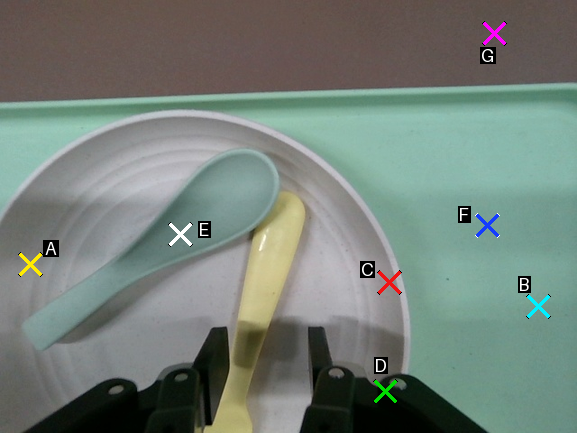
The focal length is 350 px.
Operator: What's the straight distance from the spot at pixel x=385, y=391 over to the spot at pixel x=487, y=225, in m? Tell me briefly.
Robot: About 0.109 m.
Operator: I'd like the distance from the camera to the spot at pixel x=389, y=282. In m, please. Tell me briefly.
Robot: I'd estimate 0.161 m.
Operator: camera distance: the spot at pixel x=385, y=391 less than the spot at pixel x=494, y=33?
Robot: Yes.
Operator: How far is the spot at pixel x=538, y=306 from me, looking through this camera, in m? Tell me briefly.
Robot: About 0.174 m.
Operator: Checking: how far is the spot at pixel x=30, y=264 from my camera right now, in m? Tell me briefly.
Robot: 0.169 m or so.
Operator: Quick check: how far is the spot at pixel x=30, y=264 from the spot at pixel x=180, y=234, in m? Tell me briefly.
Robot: That's roughly 0.078 m.
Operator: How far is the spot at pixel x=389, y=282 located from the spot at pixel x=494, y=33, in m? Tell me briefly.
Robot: I get 0.136 m.
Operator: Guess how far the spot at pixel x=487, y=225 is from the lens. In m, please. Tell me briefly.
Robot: About 0.174 m from the camera.
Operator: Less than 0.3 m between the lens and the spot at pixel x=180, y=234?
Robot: Yes.
